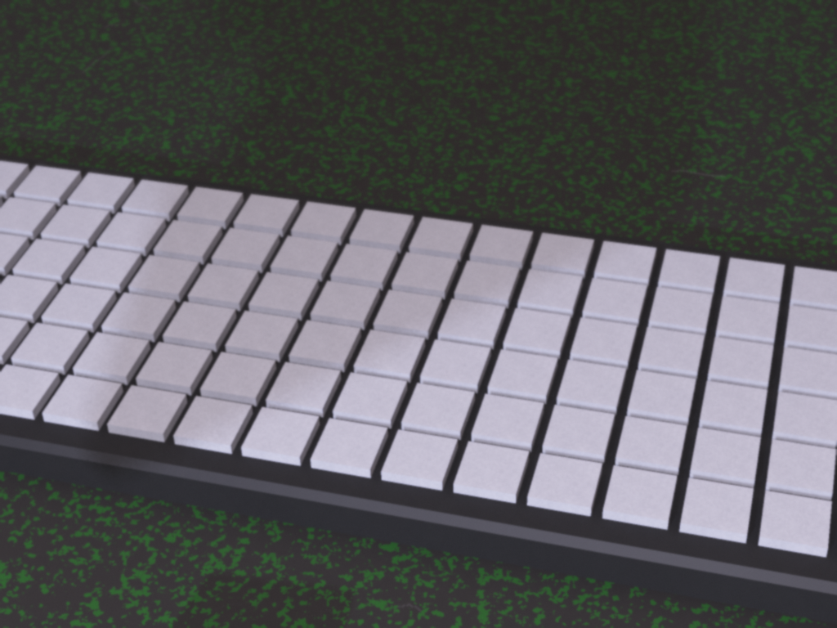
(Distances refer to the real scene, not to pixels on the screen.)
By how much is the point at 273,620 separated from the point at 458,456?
0.064 metres

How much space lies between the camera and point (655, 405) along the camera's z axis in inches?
15.82

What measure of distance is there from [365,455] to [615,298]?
9.5cm

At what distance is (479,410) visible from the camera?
1.335 feet

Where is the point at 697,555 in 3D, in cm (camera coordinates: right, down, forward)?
(6.7, 5.8, 36.4)

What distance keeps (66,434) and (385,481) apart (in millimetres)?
88

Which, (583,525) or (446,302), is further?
(446,302)

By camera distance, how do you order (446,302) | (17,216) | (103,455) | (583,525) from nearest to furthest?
(583,525), (103,455), (446,302), (17,216)

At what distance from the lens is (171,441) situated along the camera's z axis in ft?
1.316

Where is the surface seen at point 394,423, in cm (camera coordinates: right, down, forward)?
(-0.6, 2.9, 40.4)

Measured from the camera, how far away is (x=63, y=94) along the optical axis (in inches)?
22.52

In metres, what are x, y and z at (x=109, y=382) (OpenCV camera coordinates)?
(-0.085, 0.019, 0.416)

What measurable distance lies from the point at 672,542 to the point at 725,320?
8.5cm

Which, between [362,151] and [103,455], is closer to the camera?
[103,455]

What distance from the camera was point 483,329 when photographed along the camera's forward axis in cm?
42.9

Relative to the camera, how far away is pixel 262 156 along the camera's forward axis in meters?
0.534

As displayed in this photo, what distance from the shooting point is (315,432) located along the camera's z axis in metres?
0.401

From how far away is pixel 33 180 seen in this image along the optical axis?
49.6 cm

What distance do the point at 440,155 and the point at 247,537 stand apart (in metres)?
0.187

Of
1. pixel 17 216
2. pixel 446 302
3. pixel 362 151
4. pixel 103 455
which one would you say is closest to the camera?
pixel 103 455

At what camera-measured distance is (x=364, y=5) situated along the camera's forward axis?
2.038 ft

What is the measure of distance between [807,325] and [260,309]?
156mm
